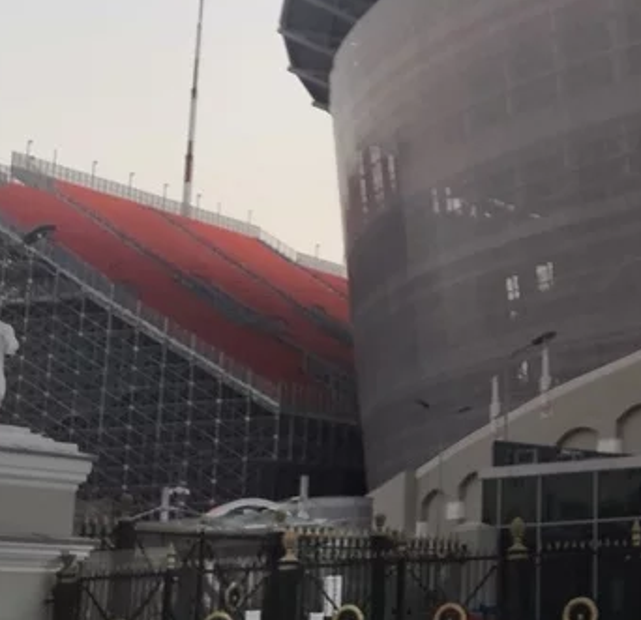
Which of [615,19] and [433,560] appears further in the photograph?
[615,19]

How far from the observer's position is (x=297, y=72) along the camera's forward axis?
7001cm

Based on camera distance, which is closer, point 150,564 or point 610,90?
point 150,564

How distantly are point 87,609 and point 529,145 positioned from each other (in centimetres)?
3356

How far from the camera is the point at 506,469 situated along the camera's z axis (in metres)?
39.0

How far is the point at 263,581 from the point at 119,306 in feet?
168

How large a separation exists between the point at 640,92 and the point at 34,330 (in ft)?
111

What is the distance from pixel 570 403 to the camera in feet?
144

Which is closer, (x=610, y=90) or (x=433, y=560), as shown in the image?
(x=433, y=560)

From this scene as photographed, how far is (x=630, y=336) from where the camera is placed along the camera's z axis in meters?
46.5

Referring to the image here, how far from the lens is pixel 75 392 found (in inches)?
2744

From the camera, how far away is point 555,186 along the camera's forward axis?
48761 millimetres

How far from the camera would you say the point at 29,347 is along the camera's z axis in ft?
233

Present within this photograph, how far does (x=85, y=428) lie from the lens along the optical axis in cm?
6926

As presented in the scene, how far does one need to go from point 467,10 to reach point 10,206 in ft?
98.9

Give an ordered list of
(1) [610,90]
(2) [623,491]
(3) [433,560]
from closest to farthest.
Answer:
(3) [433,560], (2) [623,491], (1) [610,90]

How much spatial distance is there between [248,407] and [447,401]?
1629cm

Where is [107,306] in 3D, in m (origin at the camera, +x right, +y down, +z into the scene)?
(-9.32, -0.16, 69.23)

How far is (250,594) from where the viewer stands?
19146mm

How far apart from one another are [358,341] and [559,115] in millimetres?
16133

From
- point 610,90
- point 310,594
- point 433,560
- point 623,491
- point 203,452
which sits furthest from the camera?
point 203,452

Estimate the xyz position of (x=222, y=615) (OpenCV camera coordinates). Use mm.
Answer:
(-1098, 3377, 17830)

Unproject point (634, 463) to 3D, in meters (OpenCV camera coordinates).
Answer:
(7.17, 3.49, 37.07)
